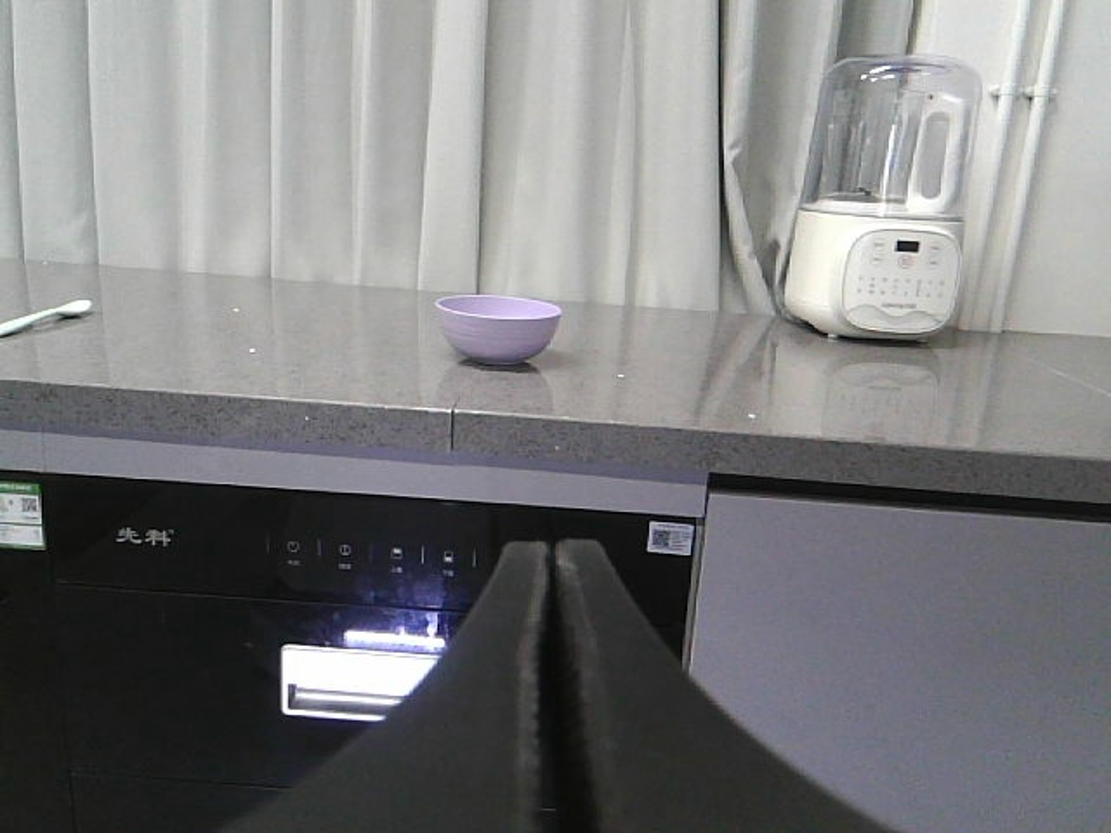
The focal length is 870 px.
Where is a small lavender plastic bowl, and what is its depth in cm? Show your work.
Pixel: (492, 328)
Edges: (443, 329), (554, 329)
Apparent size = 554 - 443 = 111 px
True size ~ 11.3 cm
Depth = focal length * true size / apparent size = 870 * 11.3 / 111 = 88.6 cm
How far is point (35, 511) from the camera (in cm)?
79.7
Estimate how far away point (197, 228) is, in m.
1.370
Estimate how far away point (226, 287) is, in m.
1.273
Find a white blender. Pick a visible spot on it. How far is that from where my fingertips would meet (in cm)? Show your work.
Where the fingertips would meet: at (556, 605), depth ~ 12.0 cm
White blender: at (874, 273), depth ~ 112.4 cm
Forward = object depth - fingertip depth = 112.4 - 12.0 = 100.4 cm
Right of the fingertips ~ 40.9 cm
Down from the fingertips ~ -17.9 cm
Straight-line distance = sqrt(forward**2 + right**2 + down**2) = sqrt(100.4**2 + 40.9**2 + (-17.9)**2) = 109.9 cm
